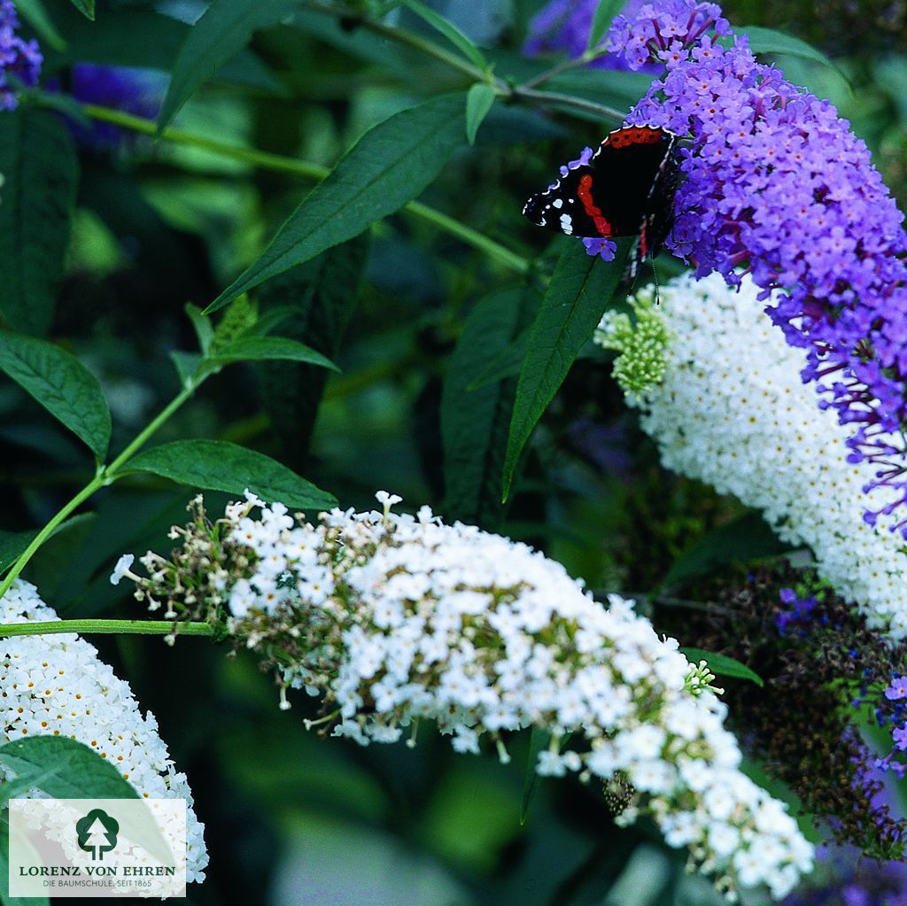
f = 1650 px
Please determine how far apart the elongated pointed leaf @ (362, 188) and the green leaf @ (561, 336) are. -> 60 mm
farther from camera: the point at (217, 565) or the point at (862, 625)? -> the point at (862, 625)
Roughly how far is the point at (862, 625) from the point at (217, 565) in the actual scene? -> 158 mm
